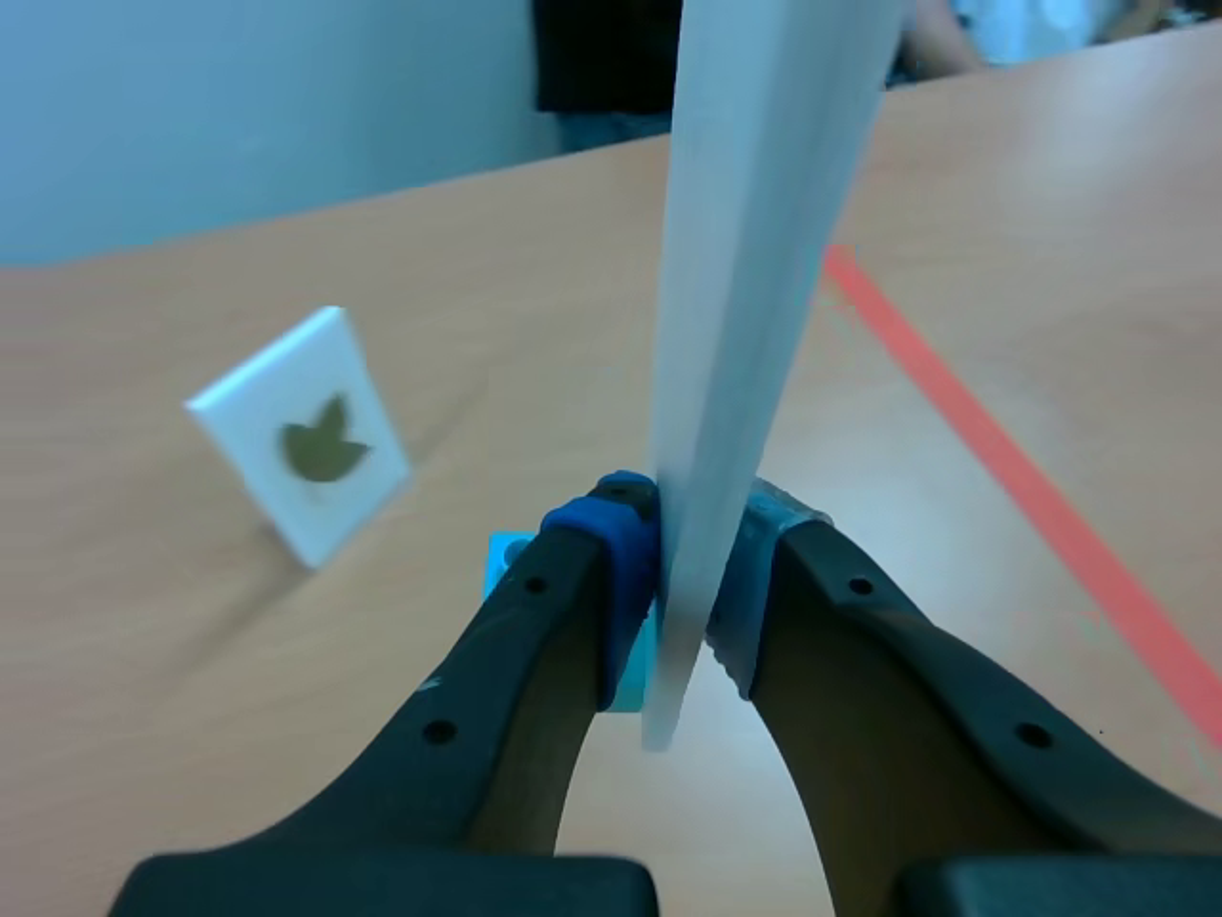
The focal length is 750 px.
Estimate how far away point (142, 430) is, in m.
0.375
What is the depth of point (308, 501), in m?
0.287
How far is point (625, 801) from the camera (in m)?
0.247
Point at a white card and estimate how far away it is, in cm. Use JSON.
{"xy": [753, 232], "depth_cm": 5.9}
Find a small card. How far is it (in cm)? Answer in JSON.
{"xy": [306, 436], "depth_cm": 27.1}
